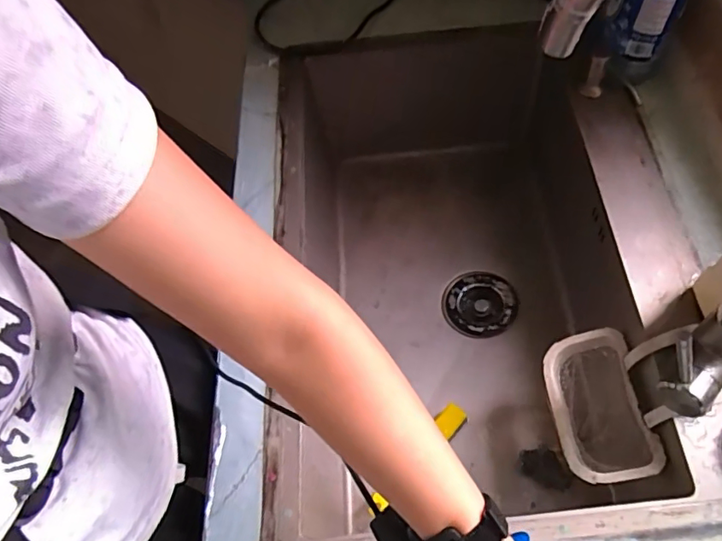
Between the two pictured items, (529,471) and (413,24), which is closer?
(529,471)

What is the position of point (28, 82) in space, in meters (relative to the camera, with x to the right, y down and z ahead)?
(-0.109, -0.062, 0.196)

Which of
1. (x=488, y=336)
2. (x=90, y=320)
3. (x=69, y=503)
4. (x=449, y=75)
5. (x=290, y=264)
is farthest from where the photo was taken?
(x=449, y=75)

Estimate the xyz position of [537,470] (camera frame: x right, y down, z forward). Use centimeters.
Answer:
(22.5, 25.4, 62.7)

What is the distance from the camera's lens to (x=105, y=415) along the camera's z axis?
1.273ft

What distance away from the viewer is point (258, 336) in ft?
0.93

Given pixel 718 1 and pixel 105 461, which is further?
pixel 718 1

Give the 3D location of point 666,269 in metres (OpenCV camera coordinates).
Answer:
(0.324, -0.001, 0.522)

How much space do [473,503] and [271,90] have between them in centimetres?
65.8

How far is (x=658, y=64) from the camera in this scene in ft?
2.01

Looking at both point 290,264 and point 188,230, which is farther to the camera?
point 290,264

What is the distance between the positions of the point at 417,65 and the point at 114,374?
0.62 metres

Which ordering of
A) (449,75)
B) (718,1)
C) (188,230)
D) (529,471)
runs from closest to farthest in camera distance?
(188,230) → (718,1) → (529,471) → (449,75)

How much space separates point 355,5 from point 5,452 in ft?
2.67

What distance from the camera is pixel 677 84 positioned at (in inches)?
24.07

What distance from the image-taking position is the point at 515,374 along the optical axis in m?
0.69

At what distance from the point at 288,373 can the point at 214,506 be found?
262mm

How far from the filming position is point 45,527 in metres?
0.35

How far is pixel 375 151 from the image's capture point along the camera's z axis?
35.73 inches

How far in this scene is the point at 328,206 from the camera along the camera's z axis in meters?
0.87

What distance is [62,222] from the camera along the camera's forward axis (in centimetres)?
22.3

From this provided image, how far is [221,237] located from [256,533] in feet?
1.04

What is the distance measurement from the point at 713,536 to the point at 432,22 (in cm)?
71.6
